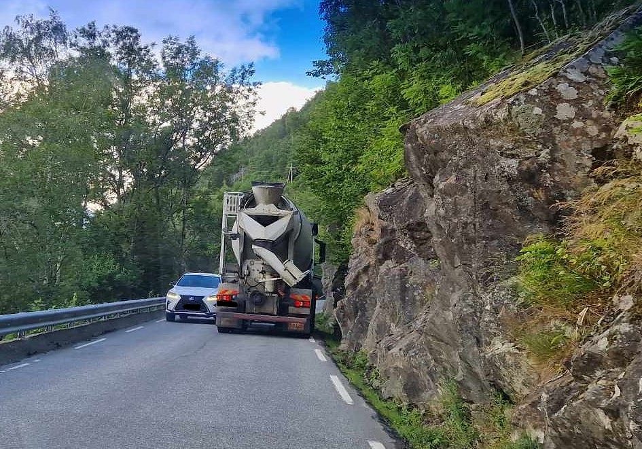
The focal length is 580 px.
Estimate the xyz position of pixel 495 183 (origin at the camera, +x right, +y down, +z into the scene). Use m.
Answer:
(2.19, -0.51, 7.29)

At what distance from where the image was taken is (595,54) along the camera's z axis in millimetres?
7145

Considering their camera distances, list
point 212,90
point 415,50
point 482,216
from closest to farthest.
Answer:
point 482,216 < point 415,50 < point 212,90

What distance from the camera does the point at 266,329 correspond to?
20.4 m

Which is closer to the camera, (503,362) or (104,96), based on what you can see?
(503,362)

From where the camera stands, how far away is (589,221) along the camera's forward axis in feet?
19.1

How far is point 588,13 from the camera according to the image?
33.9 feet

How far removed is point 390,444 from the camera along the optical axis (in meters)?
6.28

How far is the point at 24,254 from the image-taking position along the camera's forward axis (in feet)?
74.2

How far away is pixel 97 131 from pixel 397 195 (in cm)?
2219

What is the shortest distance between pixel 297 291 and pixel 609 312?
12.6 m

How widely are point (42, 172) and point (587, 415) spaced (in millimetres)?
24693

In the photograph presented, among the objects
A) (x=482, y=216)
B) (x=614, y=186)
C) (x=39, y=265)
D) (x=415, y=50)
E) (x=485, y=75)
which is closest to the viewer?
(x=614, y=186)

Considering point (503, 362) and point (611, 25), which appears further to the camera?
point (611, 25)

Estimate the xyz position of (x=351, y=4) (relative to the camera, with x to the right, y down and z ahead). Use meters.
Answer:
(1.00, -7.19, 18.94)

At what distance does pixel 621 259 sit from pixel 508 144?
266 centimetres

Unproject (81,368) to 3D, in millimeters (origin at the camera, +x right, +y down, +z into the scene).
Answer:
(-3937, 2364, 9523)

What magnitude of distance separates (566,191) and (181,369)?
6787 mm

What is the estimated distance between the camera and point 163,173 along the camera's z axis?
38.8m

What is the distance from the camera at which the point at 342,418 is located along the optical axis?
7.29 metres

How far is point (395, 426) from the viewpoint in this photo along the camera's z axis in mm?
7441

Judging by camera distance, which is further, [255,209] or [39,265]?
[39,265]

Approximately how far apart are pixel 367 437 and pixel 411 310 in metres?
5.40
